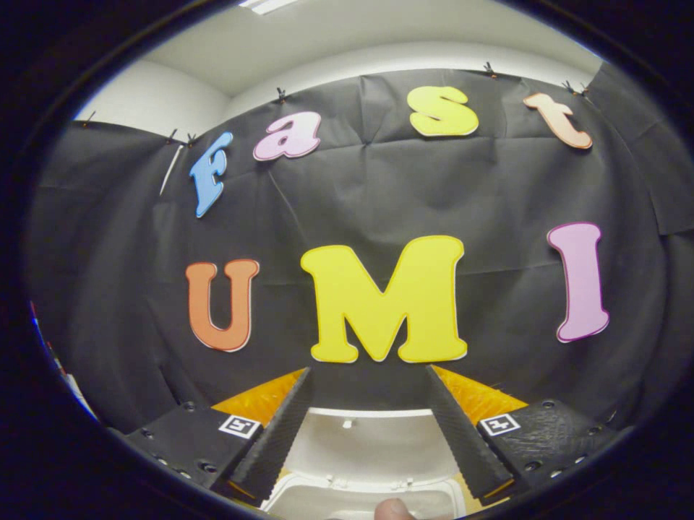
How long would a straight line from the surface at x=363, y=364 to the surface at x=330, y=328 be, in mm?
roughly 116 millimetres
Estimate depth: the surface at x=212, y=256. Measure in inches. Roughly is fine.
That's 24 inches.
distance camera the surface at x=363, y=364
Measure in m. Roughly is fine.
Roughly 0.46 metres.
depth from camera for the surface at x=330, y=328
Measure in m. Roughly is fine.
0.48 metres from the camera.
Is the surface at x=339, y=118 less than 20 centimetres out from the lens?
no
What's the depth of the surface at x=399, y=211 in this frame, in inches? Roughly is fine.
Looks like 18 inches.
